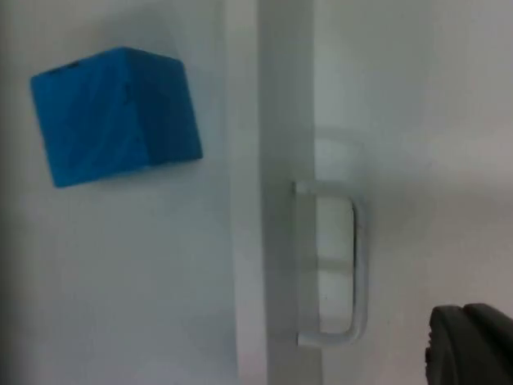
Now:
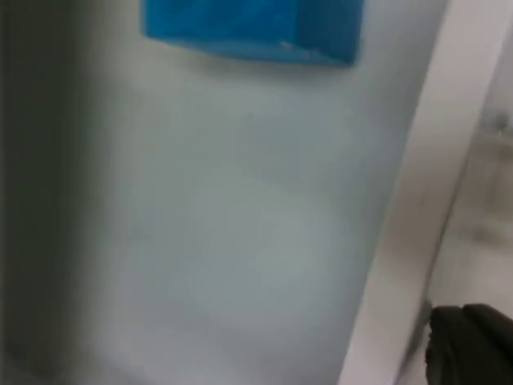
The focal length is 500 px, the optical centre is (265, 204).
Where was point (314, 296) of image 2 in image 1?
[191, 342]
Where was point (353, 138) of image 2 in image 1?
[185, 227]
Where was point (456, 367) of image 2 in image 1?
on the gripper
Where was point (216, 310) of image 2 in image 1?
[127, 372]
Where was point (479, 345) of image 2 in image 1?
on the gripper
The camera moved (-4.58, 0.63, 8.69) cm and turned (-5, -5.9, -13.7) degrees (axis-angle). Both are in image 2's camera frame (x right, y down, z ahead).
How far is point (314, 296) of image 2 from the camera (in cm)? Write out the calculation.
In image 1: (191, 342)
Lens distortion: small
With the camera's turn undone = (191, 342) rotated by (5, 5.9, 13.7) degrees = (219, 280)
Parallax in x = 219 - 314 = -95 px
Pixels from centre = 219 - 265 = -46 px
Depth = (focal length * move right - pixels from centre * move ahead) / parallax = (500 * (-4.58) - (-46) * 8.69) / (-95) = (-2290 - (-399.74)) / (-95) = -1890.26 / (-95) = 19.9 cm
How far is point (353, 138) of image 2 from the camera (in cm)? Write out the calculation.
In image 1: (185, 227)
Lens distortion: small
With the camera's turn undone = (185, 227) rotated by (5, 5.9, 13.7) degrees = (239, 170)
Parallax in x = 239 - 353 = -114 px
Pixels from centre = 239 - 265 = -26 px
Depth = (focal length * move right - pixels from centre * move ahead) / parallax = (500 * (-4.58) - (-26) * 8.69) / (-114) = (-2290 - (-225.94)) / (-114) = -2064.06 / (-114) = 18.1 cm
